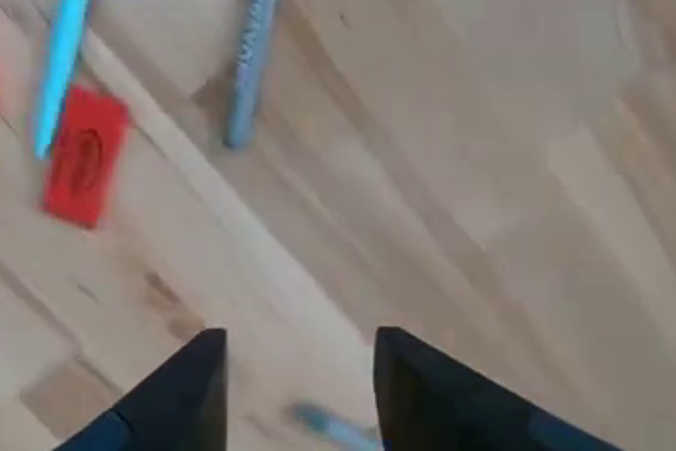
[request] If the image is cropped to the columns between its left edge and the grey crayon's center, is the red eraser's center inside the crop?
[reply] yes
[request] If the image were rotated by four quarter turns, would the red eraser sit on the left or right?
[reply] left
